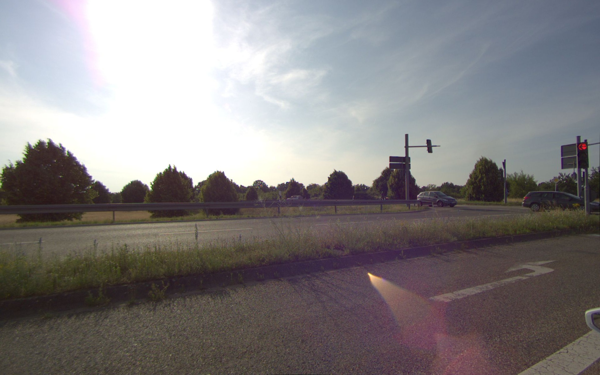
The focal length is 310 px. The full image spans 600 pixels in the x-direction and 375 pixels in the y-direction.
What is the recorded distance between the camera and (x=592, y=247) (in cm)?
799

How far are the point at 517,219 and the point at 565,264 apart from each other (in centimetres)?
530

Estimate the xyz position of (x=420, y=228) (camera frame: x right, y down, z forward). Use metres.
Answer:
(3.21, 1.01, 8.36)

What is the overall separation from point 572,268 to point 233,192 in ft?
140

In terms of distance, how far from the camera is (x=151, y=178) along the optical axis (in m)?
30.6

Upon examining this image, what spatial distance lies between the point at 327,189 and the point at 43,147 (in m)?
56.6

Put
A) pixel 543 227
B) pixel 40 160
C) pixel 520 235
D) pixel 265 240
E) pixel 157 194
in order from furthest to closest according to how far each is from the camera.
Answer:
pixel 157 194 → pixel 40 160 → pixel 543 227 → pixel 520 235 → pixel 265 240

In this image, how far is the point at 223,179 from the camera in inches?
1773

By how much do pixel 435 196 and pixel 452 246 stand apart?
2535 centimetres

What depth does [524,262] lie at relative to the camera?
6245 millimetres

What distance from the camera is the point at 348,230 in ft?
26.4

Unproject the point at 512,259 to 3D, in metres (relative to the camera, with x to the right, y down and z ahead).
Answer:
(4.52, 1.43, 6.61)

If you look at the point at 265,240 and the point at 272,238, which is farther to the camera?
the point at 265,240

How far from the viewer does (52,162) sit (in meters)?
19.9

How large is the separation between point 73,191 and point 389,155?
2734 centimetres

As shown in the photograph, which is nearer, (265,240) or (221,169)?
(265,240)

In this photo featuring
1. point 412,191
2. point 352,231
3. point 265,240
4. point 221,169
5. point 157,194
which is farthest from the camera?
point 412,191

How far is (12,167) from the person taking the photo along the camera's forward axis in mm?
17550

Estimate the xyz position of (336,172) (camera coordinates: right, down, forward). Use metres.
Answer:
(7.94, -3.94, 72.52)

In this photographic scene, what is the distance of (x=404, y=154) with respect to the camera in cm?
3230

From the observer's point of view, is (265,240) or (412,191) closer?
(265,240)

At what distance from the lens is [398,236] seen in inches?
306

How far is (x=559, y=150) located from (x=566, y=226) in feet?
107
